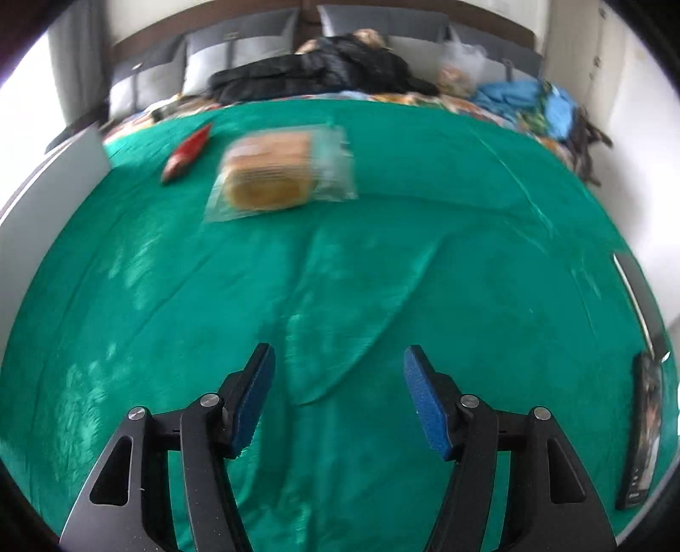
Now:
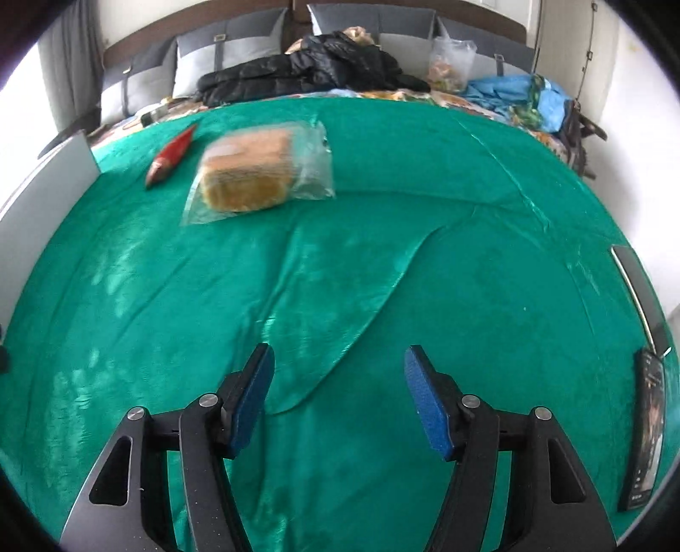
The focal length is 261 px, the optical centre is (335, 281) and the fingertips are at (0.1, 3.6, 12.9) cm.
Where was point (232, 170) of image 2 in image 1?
[256, 170]
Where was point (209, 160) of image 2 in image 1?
[233, 159]
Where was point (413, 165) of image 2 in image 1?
[427, 171]
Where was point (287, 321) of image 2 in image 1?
[312, 317]
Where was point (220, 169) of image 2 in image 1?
[244, 169]
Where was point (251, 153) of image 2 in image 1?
[274, 154]
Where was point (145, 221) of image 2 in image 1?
[163, 217]
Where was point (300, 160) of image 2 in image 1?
[322, 162]
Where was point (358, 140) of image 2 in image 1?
[373, 143]
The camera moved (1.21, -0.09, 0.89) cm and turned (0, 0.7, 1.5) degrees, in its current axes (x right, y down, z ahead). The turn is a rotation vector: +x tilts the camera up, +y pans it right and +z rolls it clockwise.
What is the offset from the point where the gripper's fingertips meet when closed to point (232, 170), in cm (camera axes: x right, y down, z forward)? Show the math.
Same point in image 1: (256, 170)
Lens distortion: too large to triangulate
Depth ≈ 18.0 cm
Right of the camera ≈ -8.1 cm
Down from the camera ≈ -8.7 cm
Offset = (right, down, depth) - fingertips = (-8.1, -8.7, 18.0) - (0.1, 3.6, 12.9) = (-8.2, -12.3, 5.1) cm
Between the fingers? no
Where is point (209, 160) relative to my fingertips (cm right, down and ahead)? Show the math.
Same point in image 1: (233, 159)
Lens distortion: too large to triangulate
Depth ≈ 17.8 cm
Right of the camera ≈ -10.2 cm
Down from the camera ≈ -9.8 cm
Offset = (right, down, depth) - fingertips = (-10.2, -9.8, 17.8) - (0.1, 3.6, 12.9) = (-10.3, -13.4, 4.9) cm
Between the fingers? no
